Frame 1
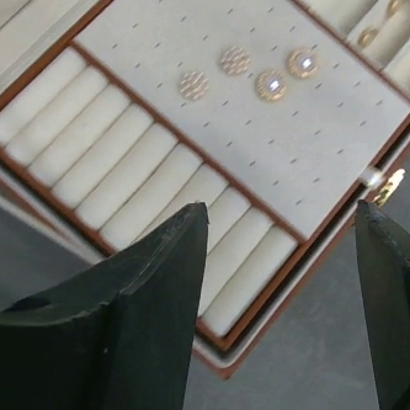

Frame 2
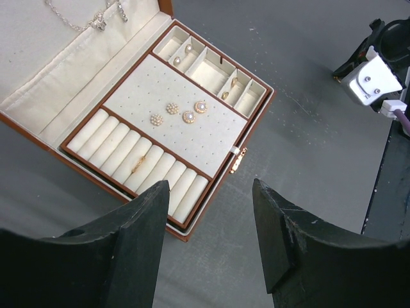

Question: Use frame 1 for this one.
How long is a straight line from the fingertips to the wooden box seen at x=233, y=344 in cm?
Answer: about 10.2 centimeters

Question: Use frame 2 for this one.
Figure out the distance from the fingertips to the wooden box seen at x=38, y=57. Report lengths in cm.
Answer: about 19.3 centimeters

